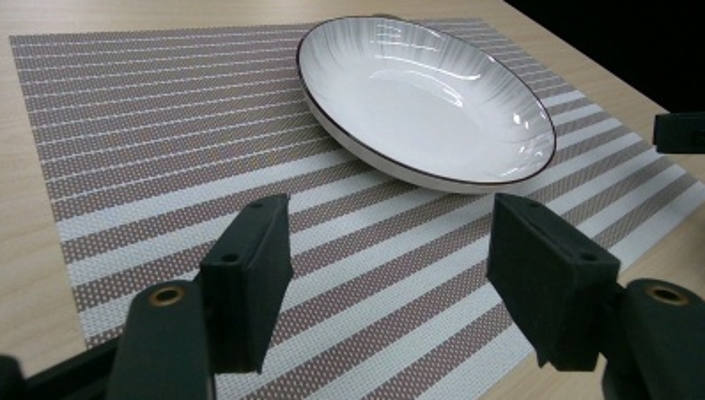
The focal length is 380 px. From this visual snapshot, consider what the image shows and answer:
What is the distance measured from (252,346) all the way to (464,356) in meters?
0.128

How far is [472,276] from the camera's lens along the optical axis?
201 mm

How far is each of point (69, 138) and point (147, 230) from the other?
72mm

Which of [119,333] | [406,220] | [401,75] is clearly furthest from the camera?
[401,75]

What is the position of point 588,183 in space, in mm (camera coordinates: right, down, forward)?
(180, -13, 287)

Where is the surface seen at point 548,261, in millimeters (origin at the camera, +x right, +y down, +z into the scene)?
(39, 12, 75)

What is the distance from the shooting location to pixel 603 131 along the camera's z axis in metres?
0.348

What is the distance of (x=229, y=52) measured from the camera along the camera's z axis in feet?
0.917

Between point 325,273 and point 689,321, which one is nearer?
point 689,321

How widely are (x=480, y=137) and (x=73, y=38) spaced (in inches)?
11.19

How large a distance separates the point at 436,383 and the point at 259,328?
11.2 cm

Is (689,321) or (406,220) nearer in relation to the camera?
(689,321)

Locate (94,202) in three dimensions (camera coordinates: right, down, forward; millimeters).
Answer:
(-116, 1, 174)

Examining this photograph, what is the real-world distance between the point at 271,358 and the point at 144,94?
6.84 inches

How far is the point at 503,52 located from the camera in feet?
1.348

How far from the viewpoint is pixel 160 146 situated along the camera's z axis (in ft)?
0.675

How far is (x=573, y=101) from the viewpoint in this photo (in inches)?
14.66

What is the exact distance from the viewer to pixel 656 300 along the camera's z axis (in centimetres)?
6.1

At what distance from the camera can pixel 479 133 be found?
11.33 inches

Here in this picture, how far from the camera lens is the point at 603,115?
0.371 m

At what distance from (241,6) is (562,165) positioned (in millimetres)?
298

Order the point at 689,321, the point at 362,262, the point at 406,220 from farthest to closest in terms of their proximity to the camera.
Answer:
the point at 406,220, the point at 362,262, the point at 689,321
